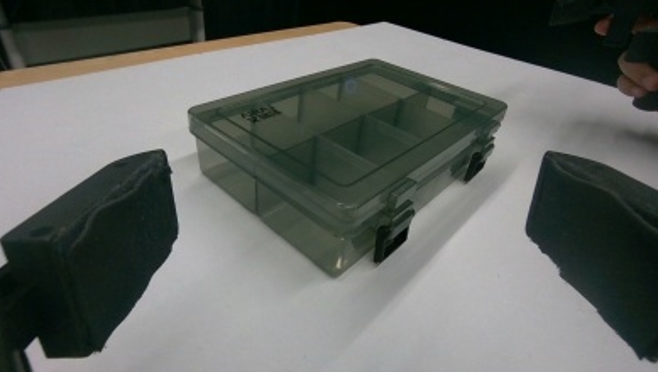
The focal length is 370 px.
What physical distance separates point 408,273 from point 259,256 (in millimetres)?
81

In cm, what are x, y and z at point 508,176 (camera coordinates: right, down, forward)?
(14.6, -0.8, 29.8)

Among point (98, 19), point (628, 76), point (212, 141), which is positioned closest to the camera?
point (212, 141)

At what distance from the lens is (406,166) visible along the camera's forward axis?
0.196 metres

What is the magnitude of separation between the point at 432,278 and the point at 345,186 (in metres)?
0.074

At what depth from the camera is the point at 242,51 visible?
47.0 cm

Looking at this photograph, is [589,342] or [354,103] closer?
[589,342]

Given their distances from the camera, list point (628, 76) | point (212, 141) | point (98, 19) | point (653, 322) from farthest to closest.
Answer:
point (98, 19) → point (628, 76) → point (212, 141) → point (653, 322)

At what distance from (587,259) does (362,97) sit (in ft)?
0.851

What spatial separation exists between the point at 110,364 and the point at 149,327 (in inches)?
0.75

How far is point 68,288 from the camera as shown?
2.22 inches

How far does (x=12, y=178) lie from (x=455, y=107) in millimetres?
322

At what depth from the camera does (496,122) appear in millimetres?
270

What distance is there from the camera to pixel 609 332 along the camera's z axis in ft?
0.608

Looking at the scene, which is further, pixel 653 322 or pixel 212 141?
pixel 212 141

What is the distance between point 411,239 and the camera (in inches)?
8.81

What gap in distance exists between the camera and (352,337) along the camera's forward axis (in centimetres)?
16.6

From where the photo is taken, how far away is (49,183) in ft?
0.737

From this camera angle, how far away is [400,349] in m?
0.164

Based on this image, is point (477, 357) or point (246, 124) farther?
point (246, 124)

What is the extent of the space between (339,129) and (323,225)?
0.297 ft

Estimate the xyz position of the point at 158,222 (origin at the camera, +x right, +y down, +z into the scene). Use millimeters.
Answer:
(-37, 8, 78)

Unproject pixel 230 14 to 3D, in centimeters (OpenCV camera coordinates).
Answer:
(-50.4, -88.1, 185.8)
